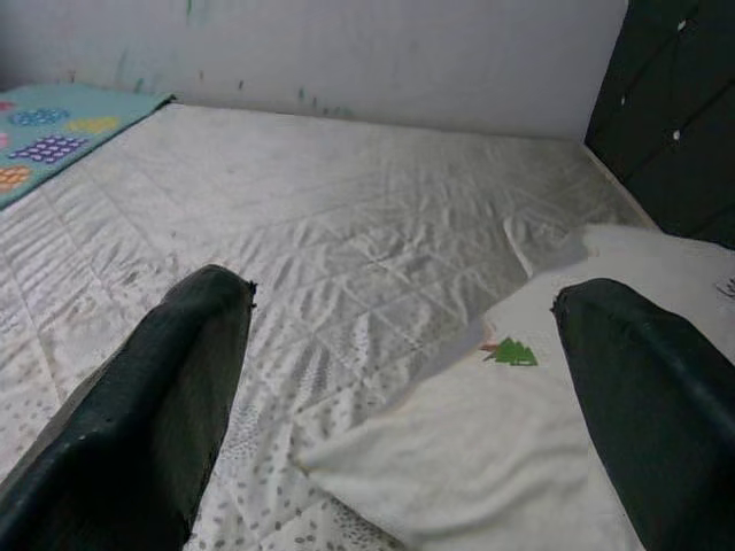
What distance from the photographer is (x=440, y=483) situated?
374mm

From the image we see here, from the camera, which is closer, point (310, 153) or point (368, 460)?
point (368, 460)

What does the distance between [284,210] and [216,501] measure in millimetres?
568

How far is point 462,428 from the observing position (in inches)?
15.30

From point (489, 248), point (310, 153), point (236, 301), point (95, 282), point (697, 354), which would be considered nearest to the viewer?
point (697, 354)

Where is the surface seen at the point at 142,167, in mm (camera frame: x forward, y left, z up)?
(1014, 486, 223)

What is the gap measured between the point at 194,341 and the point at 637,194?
1.158 metres

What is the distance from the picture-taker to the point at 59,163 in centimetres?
98.5

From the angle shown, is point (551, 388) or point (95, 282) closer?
point (551, 388)

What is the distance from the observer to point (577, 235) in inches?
26.42

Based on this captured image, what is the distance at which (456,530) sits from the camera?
14.05 inches

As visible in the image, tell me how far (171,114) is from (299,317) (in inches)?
35.99

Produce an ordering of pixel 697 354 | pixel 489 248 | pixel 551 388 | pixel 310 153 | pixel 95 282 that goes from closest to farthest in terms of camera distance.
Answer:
pixel 697 354, pixel 551 388, pixel 95 282, pixel 489 248, pixel 310 153

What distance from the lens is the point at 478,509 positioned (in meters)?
0.352

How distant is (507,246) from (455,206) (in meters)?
0.160

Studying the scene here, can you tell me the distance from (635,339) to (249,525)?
0.441m

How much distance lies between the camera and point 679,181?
35.66 inches

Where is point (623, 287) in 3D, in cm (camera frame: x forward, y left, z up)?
(9.3, -5.0, -0.3)

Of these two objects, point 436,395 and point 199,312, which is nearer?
point 199,312

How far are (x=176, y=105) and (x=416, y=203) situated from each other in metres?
0.830

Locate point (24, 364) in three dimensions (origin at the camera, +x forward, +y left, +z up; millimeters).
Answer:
(558, 406, -111)

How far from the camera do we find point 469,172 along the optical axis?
1.118m

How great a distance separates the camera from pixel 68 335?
1.972ft
